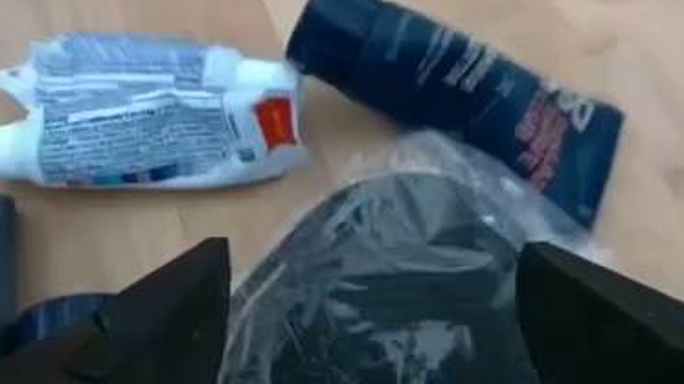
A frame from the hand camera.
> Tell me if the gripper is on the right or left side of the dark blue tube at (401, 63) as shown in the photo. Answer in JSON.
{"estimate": "left"}
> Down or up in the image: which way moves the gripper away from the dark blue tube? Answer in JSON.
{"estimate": "down"}
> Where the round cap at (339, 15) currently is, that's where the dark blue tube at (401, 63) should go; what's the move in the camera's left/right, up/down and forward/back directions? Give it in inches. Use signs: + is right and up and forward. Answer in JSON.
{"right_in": -0.7, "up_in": 0.5, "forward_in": 0.1}
